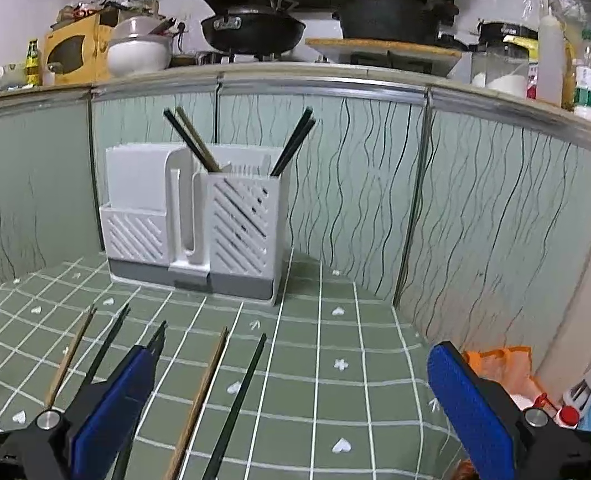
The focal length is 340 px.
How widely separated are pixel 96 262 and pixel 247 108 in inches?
17.49

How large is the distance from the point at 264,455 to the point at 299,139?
0.280m

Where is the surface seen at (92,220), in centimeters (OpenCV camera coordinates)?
(-64.4, -6.9, 94.7)

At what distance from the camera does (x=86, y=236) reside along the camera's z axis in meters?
0.934

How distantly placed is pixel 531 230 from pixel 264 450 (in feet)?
2.110

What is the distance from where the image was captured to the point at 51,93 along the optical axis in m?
0.681

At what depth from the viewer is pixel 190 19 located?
1215 millimetres

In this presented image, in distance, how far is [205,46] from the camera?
3.837 feet

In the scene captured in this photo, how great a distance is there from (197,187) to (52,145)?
69.3cm

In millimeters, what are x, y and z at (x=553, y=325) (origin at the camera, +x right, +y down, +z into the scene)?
(617, 194, 620)

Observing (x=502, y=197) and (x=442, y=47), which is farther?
(x=442, y=47)

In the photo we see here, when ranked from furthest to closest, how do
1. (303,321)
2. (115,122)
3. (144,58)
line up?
(115,122)
(144,58)
(303,321)

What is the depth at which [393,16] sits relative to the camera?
71.2 centimetres

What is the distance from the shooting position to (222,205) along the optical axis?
375 mm

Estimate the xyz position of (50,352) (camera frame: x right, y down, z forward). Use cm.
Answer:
(-27.2, 12.1, 29.0)

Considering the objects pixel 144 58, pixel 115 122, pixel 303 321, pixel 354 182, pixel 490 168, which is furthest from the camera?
pixel 115 122

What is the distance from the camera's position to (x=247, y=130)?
0.716 m

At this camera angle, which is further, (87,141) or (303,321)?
(87,141)

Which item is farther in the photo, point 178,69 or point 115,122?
point 115,122

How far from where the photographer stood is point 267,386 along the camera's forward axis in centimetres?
29.7

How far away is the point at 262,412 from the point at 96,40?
1303 millimetres

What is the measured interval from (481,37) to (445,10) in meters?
0.218

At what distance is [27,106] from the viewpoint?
2.038 feet
